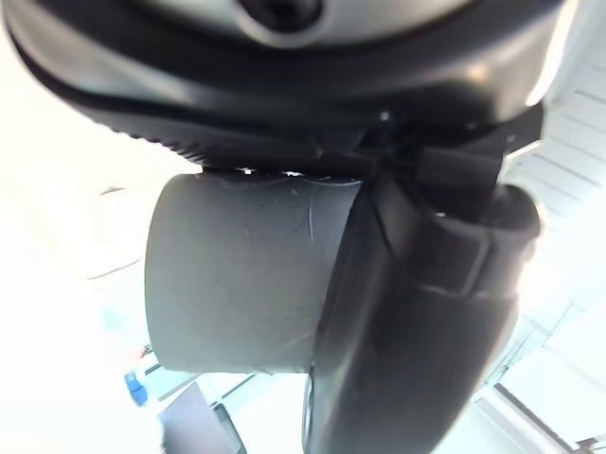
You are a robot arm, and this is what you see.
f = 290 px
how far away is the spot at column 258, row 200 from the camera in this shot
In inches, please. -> 3.2 in
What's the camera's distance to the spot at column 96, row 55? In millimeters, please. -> 49 mm
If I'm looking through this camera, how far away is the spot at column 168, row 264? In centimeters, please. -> 7.7 cm
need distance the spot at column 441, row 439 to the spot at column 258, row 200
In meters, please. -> 0.076 m
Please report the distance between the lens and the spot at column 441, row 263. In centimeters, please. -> 5.5 cm
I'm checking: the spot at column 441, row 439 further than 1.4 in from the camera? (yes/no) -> yes
